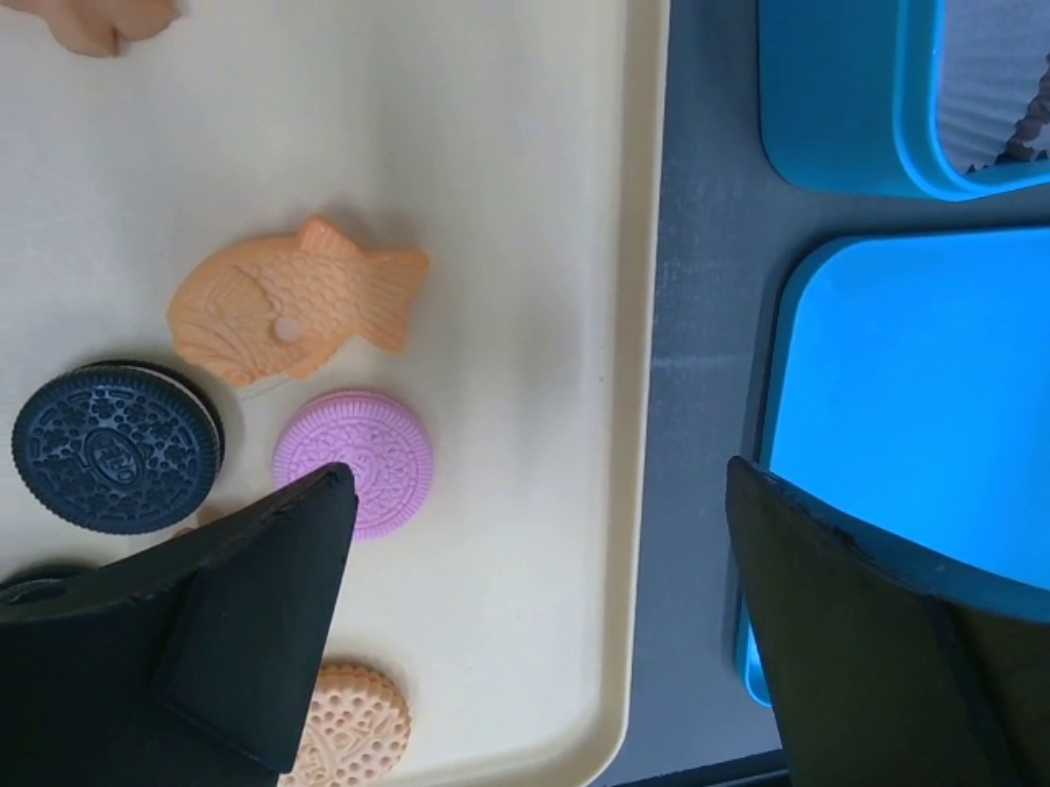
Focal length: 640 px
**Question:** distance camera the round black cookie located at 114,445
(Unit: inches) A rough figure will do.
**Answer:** 6 inches

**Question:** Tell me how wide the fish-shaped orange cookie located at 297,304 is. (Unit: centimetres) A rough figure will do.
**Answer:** 3 centimetres

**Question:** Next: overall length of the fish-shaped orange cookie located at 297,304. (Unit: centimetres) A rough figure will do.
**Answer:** 6 centimetres

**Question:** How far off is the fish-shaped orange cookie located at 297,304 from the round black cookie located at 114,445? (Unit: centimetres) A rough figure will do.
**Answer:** 6 centimetres

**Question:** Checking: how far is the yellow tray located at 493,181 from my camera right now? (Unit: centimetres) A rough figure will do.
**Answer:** 17 centimetres

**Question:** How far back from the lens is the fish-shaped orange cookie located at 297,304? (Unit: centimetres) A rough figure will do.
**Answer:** 15 centimetres

